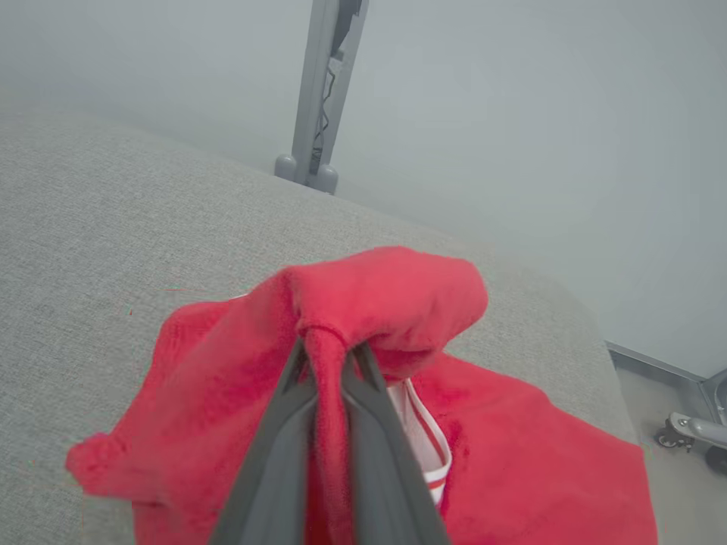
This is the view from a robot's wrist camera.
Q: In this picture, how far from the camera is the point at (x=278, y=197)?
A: 38.1 cm
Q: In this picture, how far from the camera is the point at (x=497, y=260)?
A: 43.5 cm
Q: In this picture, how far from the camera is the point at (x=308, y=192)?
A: 41.0 cm
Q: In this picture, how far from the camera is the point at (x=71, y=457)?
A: 16.5 cm
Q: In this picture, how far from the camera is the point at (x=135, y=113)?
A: 67.0 cm
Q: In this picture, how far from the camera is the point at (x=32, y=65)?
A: 63.0 cm
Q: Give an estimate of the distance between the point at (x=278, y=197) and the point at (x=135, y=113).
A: 49.4 cm
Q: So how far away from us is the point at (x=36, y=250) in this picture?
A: 24.0 cm
